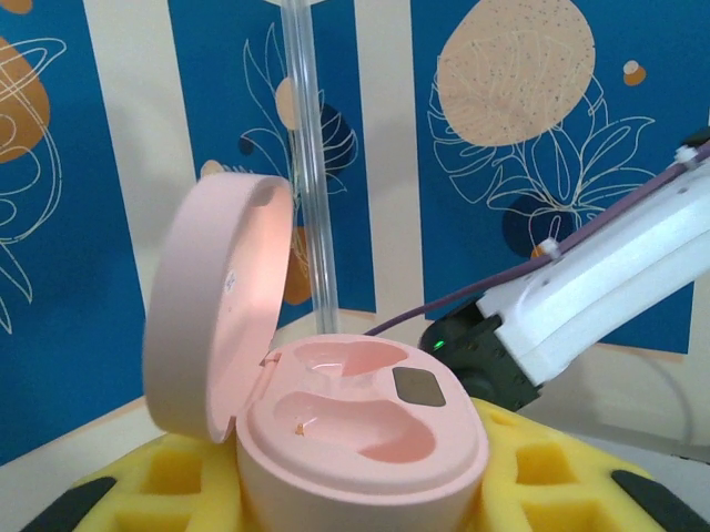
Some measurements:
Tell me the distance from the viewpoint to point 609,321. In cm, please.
Its depth is about 26.4 cm.
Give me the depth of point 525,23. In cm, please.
Its depth is about 65.5 cm.
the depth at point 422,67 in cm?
75.3 cm.
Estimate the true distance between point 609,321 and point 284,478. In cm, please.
roughly 26.5 cm
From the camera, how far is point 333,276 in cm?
Approximately 95.5 cm.
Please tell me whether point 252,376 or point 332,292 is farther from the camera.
That would be point 332,292.
